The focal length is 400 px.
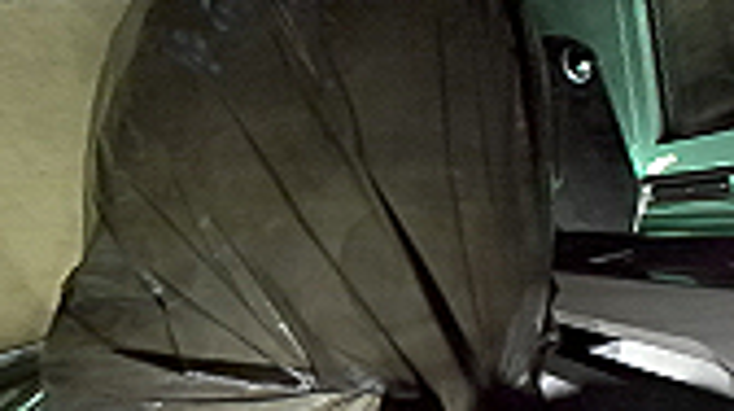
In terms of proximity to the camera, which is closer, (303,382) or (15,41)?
(303,382)

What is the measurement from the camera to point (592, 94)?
0.583 metres

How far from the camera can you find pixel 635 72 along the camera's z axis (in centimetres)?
63.8

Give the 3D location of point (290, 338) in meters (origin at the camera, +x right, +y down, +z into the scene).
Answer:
(-0.027, 0.047, 0.140)

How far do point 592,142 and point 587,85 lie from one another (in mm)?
85

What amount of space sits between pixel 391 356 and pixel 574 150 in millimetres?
536

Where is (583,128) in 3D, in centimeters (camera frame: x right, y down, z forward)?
(31.2, -11.1, 57.1)

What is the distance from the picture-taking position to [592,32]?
640 mm

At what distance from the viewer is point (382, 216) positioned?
0.137 meters

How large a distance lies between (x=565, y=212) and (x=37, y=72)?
0.815 m

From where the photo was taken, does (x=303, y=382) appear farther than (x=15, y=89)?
No

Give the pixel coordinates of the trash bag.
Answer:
(321, 190)

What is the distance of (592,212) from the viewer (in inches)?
22.26

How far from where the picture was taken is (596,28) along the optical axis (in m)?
0.635

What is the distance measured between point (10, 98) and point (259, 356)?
679mm

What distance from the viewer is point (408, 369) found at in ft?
0.416

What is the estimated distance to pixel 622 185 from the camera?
1.958ft
